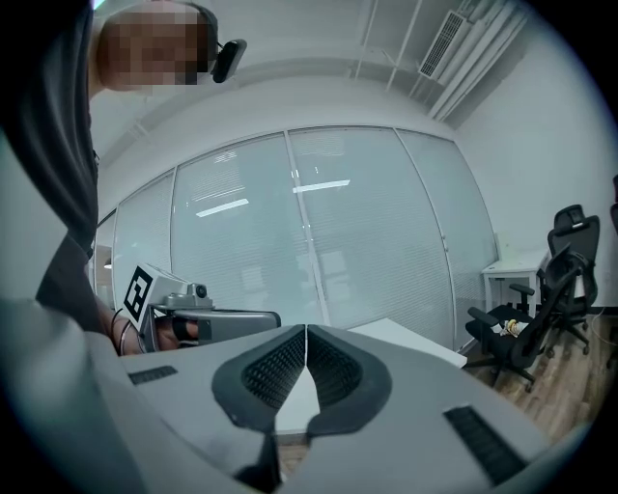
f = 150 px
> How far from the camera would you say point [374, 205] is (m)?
0.989 m
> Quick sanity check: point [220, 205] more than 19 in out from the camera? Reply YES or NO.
YES
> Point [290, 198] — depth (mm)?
972 mm
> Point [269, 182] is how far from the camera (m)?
0.984 m
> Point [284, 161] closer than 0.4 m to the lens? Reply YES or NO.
NO
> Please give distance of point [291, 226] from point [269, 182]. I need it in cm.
37.1 cm
